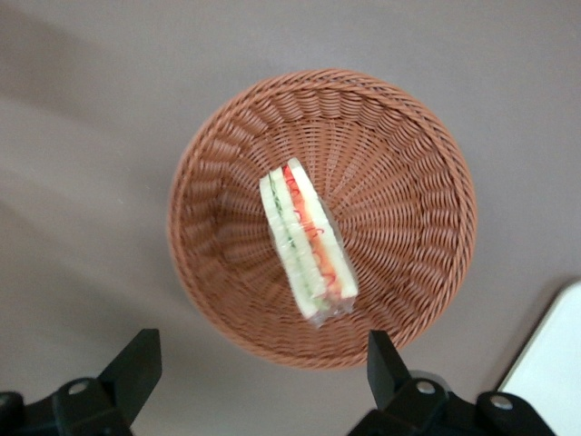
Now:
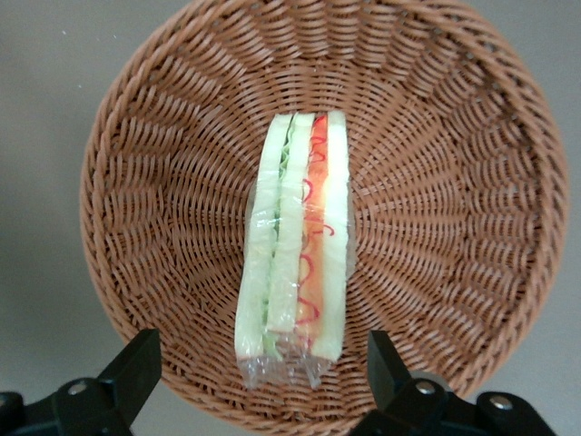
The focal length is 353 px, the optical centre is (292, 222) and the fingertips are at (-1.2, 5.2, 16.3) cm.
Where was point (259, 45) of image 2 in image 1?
[259, 122]
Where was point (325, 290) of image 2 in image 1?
[332, 264]
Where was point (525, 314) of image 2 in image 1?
[462, 258]
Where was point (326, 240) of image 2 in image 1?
[321, 237]
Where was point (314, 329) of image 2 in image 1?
[337, 285]
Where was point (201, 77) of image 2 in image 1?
[228, 147]
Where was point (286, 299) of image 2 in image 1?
[315, 278]
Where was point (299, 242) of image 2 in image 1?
[308, 247]
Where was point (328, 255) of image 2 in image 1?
[326, 244]
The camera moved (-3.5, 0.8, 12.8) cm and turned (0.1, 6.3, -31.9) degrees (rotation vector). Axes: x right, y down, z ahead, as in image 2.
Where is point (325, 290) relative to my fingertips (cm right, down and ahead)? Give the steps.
In image 1: (332, 264)
Lens distortion: small
Corrected for the turn = (332, 264) rotated by (-0.1, -6.3, 31.9) degrees = (267, 269)
Disparity in x = 267 − 325 = -58 px
Pixels from centre = 267 − 292 = -25 px
Depth = (focal length × move right − pixels from centre × move ahead) / disparity = (353 × (-3.5) − (-25) × 12.8) / (-58) = (-1235.5 − (-320)) / (-58) = -915.5 / (-58) = 15.8 cm
Right of the camera = (x − centre x) × depth / focal length = (325 − 292) × 15.8 / 353 = 1.5 cm
Down from the camera = (y − centre y) × depth / focal length = (290 − 222) × 15.8 / 353 = 3.0 cm
Offset = (right, down, depth) − fingertips = (1.5, 3.0, 15.8) − (-1.2, 5.2, 16.3) = (2.7, -2.2, -0.5) cm
Between the fingers? no
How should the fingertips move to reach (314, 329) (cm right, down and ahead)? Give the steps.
In image 1: (337, 285)
Lens distortion: small
Corrected for the turn = (337, 285) rotated by (-0.1, -6.3, 31.9) degrees = (260, 289)
Disparity in x = 260 − 314 = -54 px
Pixels from centre = 260 − 292 = -32 px
Depth = (focal length × move right − pixels from centre × move ahead) / disparity = (353 × (-3.5) − (-32) × 12.8) / (-54) = (-1235.5 − (-409.6)) / (-54) = -825.9 / (-54) = 15.3 cm
Right of the camera = (x − centre x) × depth / focal length = (314 − 292) × 15.3 / 353 = 1.0 cm
Down from the camera = (y − centre y) × depth / focal length = (329 − 222) × 15.3 / 353 = 4.6 cm
Offset = (right, down, depth) − fingertips = (1.0, 4.6, 15.3) − (-1.2, 5.2, 16.3) = (2.2, -0.6, -1.0) cm
Between the fingers? maybe
